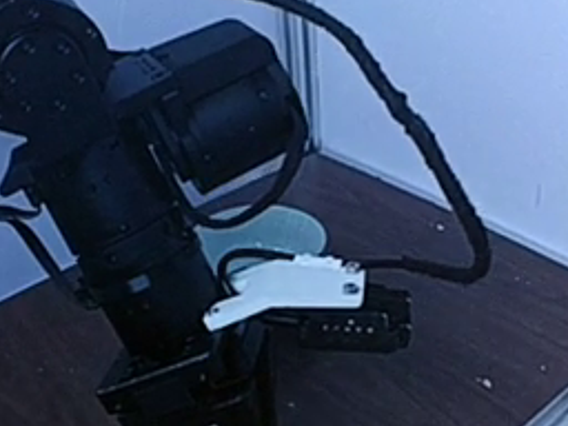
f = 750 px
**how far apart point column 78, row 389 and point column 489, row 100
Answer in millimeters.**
442mm

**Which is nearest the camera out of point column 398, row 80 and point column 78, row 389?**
point column 78, row 389

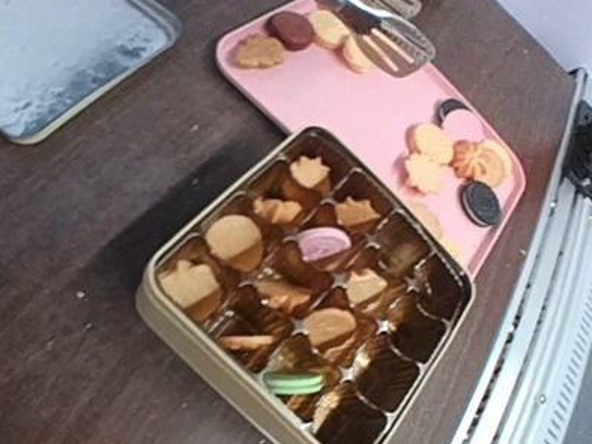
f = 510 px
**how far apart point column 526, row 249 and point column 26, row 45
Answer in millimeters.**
514mm

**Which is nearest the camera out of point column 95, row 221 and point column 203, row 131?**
point column 95, row 221

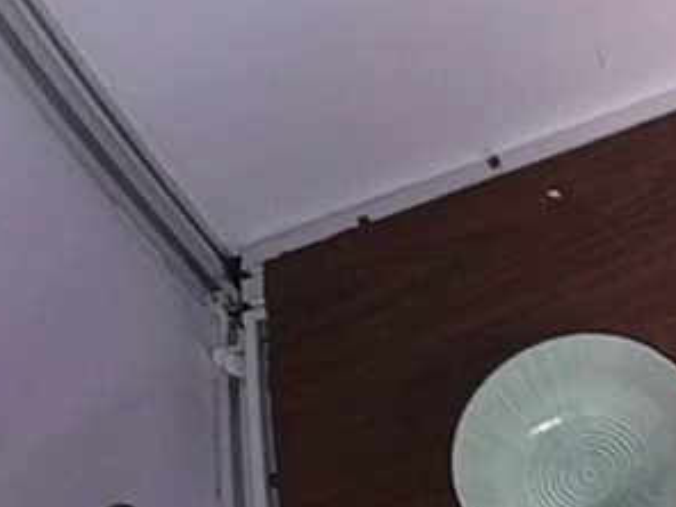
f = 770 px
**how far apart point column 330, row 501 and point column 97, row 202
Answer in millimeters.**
218mm

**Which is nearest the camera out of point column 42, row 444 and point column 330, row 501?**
point column 42, row 444

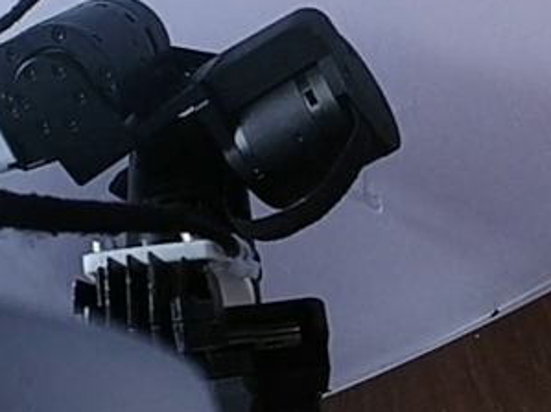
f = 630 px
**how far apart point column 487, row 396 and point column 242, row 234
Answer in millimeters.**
331mm

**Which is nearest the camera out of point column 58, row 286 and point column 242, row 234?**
point column 242, row 234

